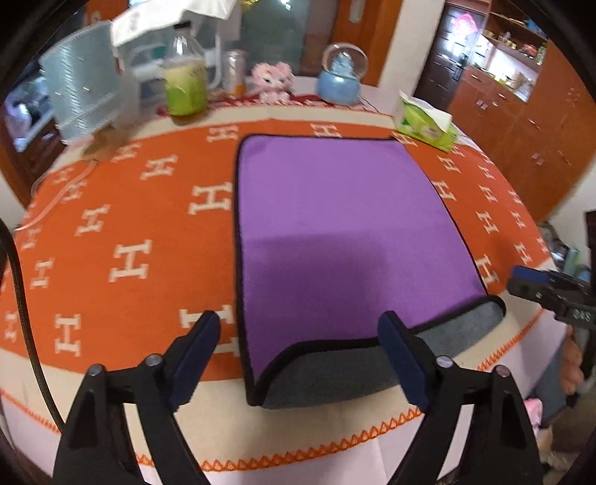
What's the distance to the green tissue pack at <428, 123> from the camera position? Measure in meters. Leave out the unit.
0.353

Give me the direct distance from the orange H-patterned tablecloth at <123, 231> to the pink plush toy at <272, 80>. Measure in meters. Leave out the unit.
0.392

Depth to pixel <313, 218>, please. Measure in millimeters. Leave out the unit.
240

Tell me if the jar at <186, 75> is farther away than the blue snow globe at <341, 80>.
Nope.

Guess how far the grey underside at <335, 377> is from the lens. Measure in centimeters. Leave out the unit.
14.7

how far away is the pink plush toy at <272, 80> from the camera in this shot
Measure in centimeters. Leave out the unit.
36.9

